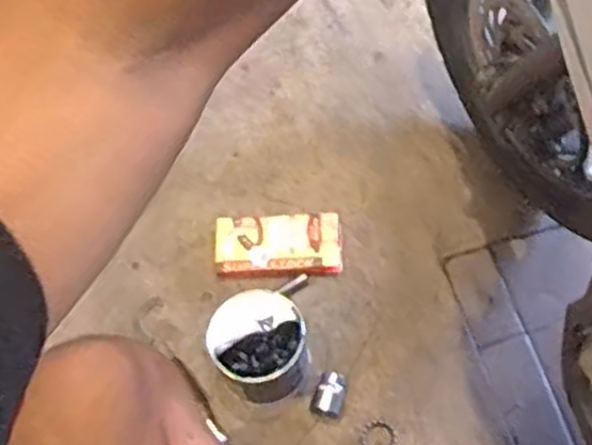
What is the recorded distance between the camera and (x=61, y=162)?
0.642ft

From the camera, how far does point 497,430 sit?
0.907m

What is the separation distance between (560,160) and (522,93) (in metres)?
0.085

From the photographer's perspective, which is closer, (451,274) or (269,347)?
(269,347)

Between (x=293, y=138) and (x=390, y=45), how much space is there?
0.745 feet

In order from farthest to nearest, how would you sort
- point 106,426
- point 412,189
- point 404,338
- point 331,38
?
point 331,38
point 412,189
point 404,338
point 106,426

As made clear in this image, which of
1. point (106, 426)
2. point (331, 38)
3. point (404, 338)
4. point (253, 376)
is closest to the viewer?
point (106, 426)

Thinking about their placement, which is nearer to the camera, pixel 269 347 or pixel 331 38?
pixel 269 347

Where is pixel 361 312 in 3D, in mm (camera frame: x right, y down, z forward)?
(84, 114, 994)

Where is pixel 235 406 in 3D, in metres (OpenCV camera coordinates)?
(-0.070, 0.219, 0.966)

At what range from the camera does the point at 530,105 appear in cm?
79.2

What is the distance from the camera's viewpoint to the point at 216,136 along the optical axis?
1.156m

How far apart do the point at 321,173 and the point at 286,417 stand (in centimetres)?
36.0

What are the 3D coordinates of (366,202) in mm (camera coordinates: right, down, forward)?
(102, -30, 1108)

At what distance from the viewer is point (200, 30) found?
0.202m

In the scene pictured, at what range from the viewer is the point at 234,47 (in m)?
0.219

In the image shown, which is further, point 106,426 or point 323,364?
point 323,364

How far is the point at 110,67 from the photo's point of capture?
19.4 centimetres

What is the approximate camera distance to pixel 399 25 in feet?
4.049

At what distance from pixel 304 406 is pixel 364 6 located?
660 millimetres

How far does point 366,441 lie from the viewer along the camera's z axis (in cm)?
91.8

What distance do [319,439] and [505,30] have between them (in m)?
0.521

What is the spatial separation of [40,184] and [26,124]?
1.5 cm
